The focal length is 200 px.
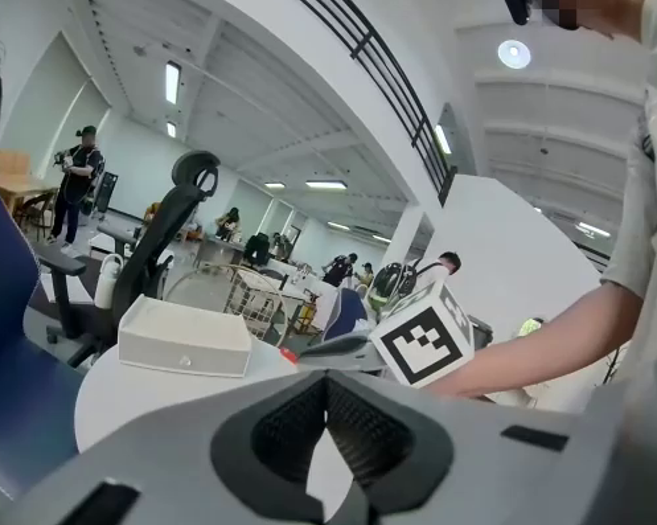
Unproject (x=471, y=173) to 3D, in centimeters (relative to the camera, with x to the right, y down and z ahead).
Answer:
(399.6, -254.0, 472.8)

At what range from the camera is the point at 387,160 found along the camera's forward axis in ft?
7.377

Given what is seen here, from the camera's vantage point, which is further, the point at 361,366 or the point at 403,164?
the point at 403,164

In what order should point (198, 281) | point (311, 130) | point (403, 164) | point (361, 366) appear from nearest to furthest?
point (361, 366) < point (403, 164) < point (311, 130) < point (198, 281)

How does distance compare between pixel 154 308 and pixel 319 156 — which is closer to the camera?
pixel 154 308

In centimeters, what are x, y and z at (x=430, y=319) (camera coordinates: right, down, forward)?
(8.1, 4.4, 14.5)

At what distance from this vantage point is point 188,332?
0.318m

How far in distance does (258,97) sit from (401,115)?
1.967 m

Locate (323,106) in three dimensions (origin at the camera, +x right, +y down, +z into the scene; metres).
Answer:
(-0.059, -1.913, 2.118)

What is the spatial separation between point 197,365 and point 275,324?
7.239 feet

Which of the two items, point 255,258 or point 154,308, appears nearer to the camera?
point 154,308

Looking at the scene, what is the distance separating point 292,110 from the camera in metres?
2.374

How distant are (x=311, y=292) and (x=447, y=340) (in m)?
2.960

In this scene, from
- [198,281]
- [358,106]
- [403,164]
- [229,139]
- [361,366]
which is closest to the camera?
[361,366]

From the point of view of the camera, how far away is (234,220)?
13.056 feet

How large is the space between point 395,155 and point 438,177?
5.874 ft

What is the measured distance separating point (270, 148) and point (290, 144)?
2.266 feet

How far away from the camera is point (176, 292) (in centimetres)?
231.8

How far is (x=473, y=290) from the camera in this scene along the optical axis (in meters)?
2.897

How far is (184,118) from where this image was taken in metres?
3.195

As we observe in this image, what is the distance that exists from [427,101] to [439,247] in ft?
8.585

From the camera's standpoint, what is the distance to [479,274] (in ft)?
9.588

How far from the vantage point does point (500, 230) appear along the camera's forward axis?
2900mm
